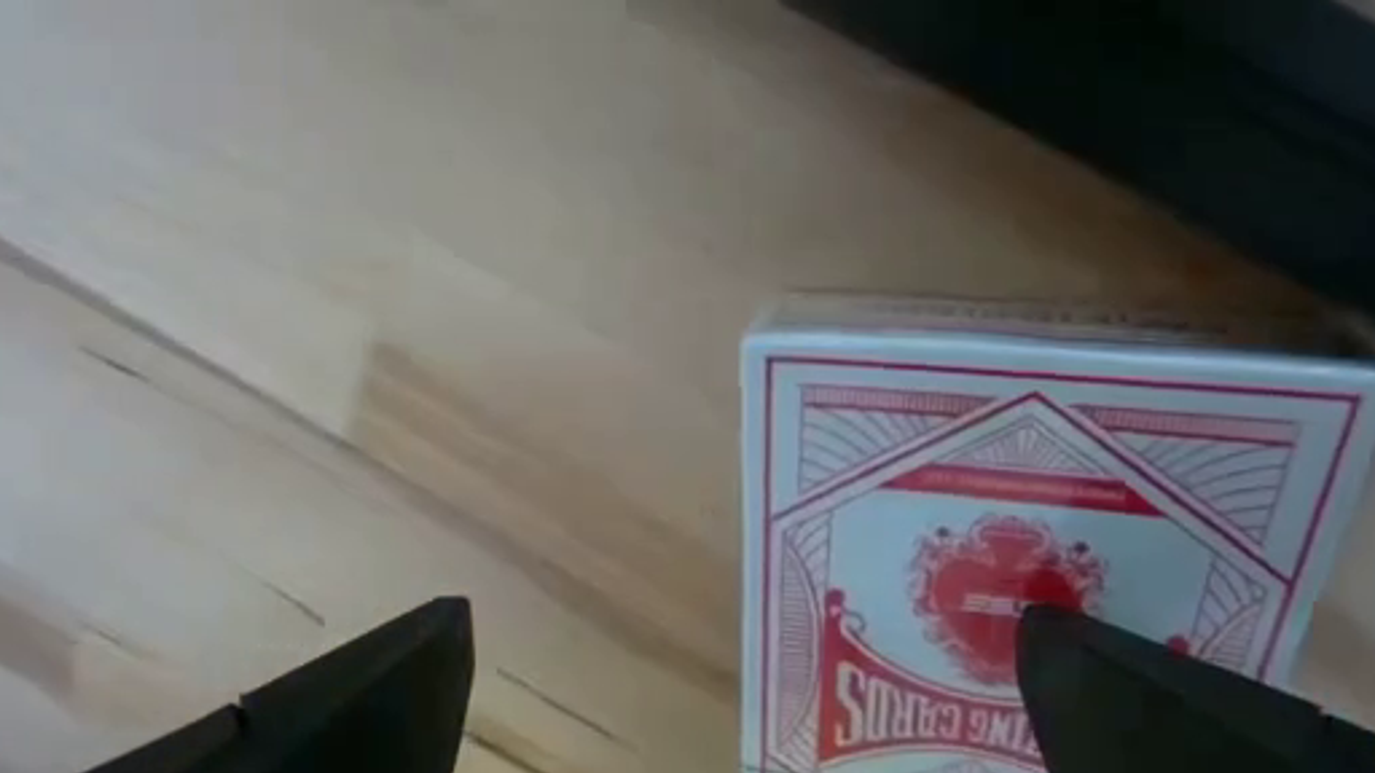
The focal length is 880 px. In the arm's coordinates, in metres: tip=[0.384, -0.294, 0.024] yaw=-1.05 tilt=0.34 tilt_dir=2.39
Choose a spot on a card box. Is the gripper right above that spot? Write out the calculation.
Card box: pixel (965, 591)
Spot straight below the gripper: (787, 564)
Error right in the image ~ 0.024 m
Error up in the image ~ 0.000 m
Image right, in the arm's axes = (cos(yaw), sin(yaw)) = (cos(-1.05), sin(-1.05)) = (0.498, -0.867)
Image up, in the arm's axes = (-sin(yaw), cos(yaw)) = (0.867, 0.498)
Move = error right * image right + error up * image up = 0.024 * (0.498, -0.867) + 0.000 * (0.867, 0.498) = (0.012, -0.021) m
Target = tip + move = (0.384, -0.294) + (0.012, -0.021) = (0.396, -0.315) m
Distance to move = sqrt(0.012**2 + (-0.021)**2) = 0.024 m
Lined up (within 0.02 m)? 0.024 >= 0.02, so no
